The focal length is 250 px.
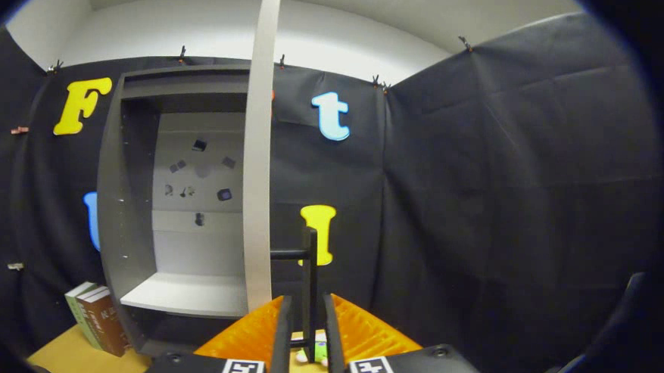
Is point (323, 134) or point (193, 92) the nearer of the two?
point (193, 92)

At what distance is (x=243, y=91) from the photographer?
0.524 meters

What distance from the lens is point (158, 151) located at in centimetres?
64.4

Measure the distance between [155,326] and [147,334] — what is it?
7.3 centimetres

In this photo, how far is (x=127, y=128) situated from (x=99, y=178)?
0.192 meters

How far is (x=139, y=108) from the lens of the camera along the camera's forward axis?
0.507 m

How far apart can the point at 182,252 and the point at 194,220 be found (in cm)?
12.5

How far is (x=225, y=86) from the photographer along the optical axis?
50.9cm

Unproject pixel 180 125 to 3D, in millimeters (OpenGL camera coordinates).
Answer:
(-485, 231, -676)

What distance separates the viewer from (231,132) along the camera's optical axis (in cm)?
73.7

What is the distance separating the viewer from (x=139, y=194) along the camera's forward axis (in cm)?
53.9

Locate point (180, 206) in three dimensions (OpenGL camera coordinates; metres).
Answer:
(-0.458, -0.068, -0.654)

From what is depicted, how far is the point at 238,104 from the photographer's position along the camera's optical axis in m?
0.624

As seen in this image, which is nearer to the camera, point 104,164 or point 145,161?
point 104,164

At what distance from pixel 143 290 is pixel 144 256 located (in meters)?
0.133

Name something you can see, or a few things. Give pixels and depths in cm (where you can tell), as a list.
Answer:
- tan wooden counter (81, 370)
- orange ribbed tray (369, 331)
- open cabinet (172, 196): 64.7 cm
- white shelf (191, 293): 49.7 cm
- cabinet door (261, 135)

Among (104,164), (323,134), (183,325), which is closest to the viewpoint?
(104,164)

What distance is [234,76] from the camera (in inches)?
20.32
